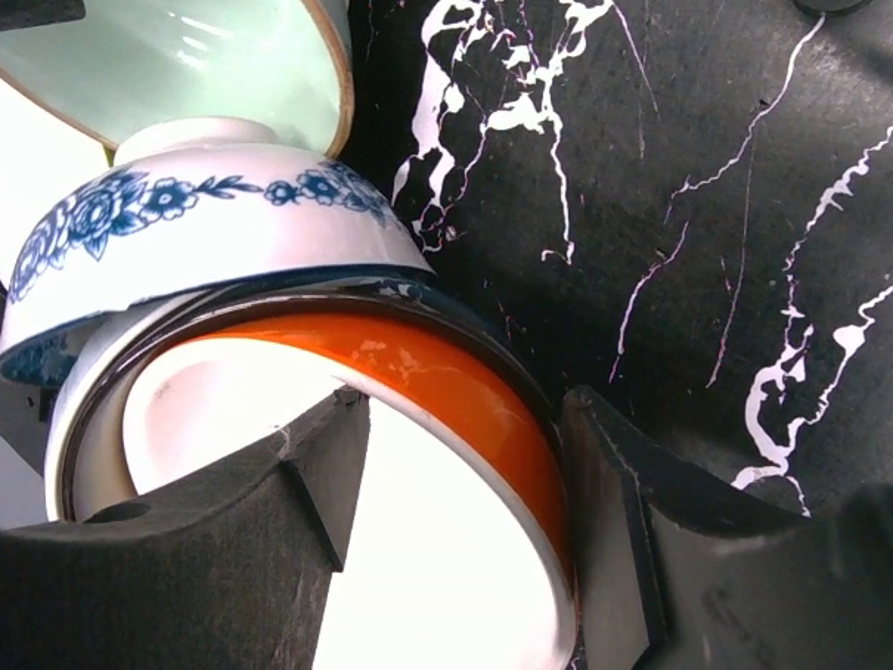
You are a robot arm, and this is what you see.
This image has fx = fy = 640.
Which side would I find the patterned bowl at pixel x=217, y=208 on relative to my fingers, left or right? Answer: Left.
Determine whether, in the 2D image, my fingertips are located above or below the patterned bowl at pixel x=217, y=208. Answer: Below.
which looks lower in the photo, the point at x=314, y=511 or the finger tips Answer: The point at x=314, y=511.
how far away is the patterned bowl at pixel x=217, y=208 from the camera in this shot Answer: About 13.9 centimeters.
